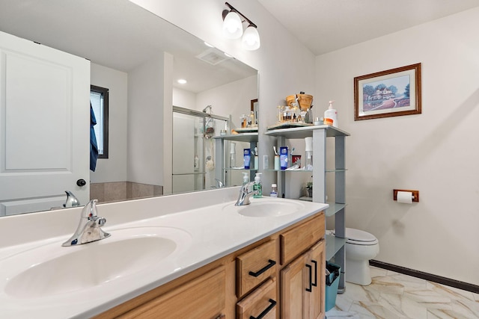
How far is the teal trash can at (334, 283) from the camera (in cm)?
169.7
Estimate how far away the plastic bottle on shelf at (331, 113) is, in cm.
182.0
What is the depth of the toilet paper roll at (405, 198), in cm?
214.1
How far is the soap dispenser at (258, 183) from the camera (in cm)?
159.8
